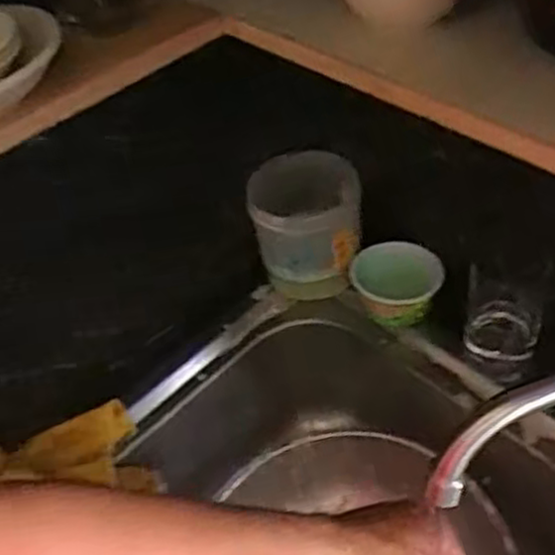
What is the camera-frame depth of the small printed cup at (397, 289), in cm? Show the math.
Edge pixels: (348, 276), (445, 276)
Actual size parallel to the image plane: about 10.2 cm
Apparent size = 445 - 348 = 97 px
Focal length: about 710 px
Depth = focal length * actual size / apparent size = 710 * 10.2 / 97 = 74.7 cm
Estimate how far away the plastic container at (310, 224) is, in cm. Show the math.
Edge pixels: (305, 150), (305, 300)
Actual size parallel to the image plane: about 16.0 cm
Apparent size = 300 - 150 = 150 px
Depth = focal length * actual size / apparent size = 710 * 16.0 / 150 = 75.7 cm
